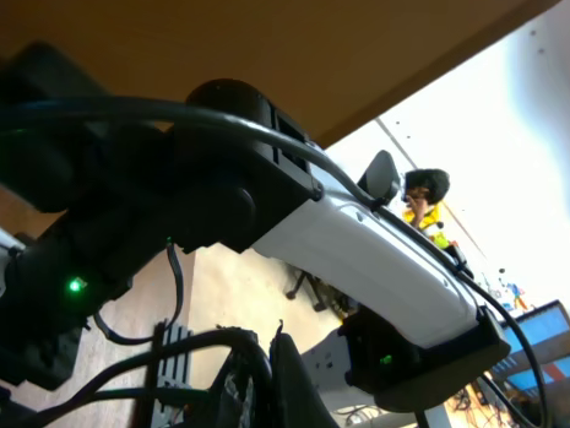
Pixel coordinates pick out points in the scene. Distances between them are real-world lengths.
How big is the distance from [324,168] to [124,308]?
515mm

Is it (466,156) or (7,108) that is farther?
(466,156)

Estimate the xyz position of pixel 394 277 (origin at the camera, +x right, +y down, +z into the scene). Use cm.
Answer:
(7.2, 4.2, 26.4)

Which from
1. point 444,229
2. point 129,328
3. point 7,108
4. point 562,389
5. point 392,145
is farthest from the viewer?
point 444,229

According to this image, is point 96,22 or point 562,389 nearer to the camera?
point 96,22

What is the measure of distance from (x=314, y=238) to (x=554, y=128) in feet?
9.56

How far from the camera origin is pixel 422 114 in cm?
254.0

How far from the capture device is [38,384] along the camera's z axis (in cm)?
21.9

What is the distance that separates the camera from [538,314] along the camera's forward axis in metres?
1.42

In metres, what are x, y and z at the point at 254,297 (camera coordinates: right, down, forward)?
(-0.186, 0.502, 2.397)

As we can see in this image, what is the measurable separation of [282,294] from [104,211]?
2516 mm

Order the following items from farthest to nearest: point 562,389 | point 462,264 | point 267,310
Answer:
point 267,310 > point 562,389 > point 462,264

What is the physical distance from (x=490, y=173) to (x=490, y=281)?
120.1 centimetres

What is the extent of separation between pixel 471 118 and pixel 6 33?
2.51 m

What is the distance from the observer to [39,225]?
58.3cm

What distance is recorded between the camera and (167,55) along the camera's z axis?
2.282 feet

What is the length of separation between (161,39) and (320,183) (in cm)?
58.5

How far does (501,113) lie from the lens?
2.49 meters

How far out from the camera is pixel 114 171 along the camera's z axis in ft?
0.63

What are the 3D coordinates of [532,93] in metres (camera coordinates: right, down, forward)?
(1.480, -0.719, 2.402)

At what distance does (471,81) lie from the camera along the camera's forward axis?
2.37 metres

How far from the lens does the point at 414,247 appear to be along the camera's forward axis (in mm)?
276
